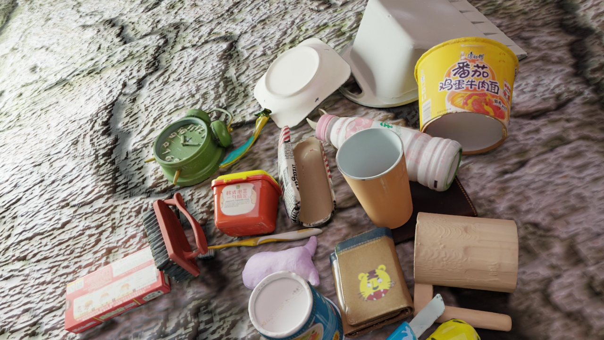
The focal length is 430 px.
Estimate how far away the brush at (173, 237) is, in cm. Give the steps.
Edges: (159, 199), (187, 278)
Actual size across the view ~ 12.3 cm
Size in pixels = sqrt((187 - 159)**2 + (278 - 199)**2) = 84 px
Depth = focal length * actual size / size in pixels = 430 * 12.3 / 84 = 63.0 cm
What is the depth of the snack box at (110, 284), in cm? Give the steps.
Edges: (64, 325), (168, 276)
Actual size across the view ~ 16.7 cm
Size in pixels = sqrt((168 - 64)**2 + (325 - 276)**2) = 115 px
Depth = focal length * actual size / size in pixels = 430 * 16.7 / 115 = 62.4 cm
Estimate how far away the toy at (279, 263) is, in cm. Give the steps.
Edges: (241, 276), (317, 271)
Actual size across the view ~ 10.1 cm
Size in pixels = sqrt((317 - 241)**2 + (276 - 271)**2) = 76 px
Depth = focal length * actual size / size in pixels = 430 * 10.1 / 76 = 57.1 cm
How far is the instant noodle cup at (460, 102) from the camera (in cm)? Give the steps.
Edges: (466, 37), (466, 154)
Actual size across the view ~ 16.0 cm
Size in pixels = 154 - 37 = 117 px
Depth = focal length * actual size / size in pixels = 430 * 16.0 / 117 = 58.8 cm
